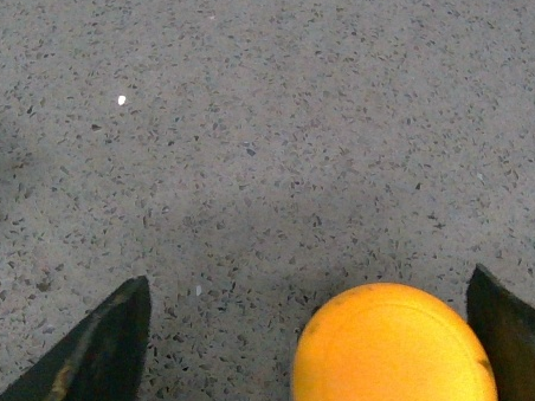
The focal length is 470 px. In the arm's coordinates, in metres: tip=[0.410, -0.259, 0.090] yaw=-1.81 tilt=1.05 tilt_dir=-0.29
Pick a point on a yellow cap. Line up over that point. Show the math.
Yellow cap: at (395, 376)
Going straight down, the gripper lands at: (259, 350)
Gap right in the picture ~ 0.013 m
Gap up in the picture ~ -0.020 m
Picture right, in the arm's axes = (cos(yaw), sin(yaw)) = (cos(-1.81), sin(-1.81)) = (-0.237, -0.972)
Picture up, in the arm's axes = (-sin(yaw), cos(yaw)) = (0.972, -0.237)
Move = gap right * picture right + gap up * picture up = 0.013 * (-0.237, -0.972) + (-0.020) * (0.972, -0.237) = (-0.023, -0.008) m
Target = tip + move = (0.410, -0.259) + (-0.023, -0.008) = (0.387, -0.267) m
Distance to move = sqrt((-0.023)**2 + (-0.008)**2) = 0.024 m
Lined up before the move (within 0.02 m)? 0.024 >= 0.02, so no
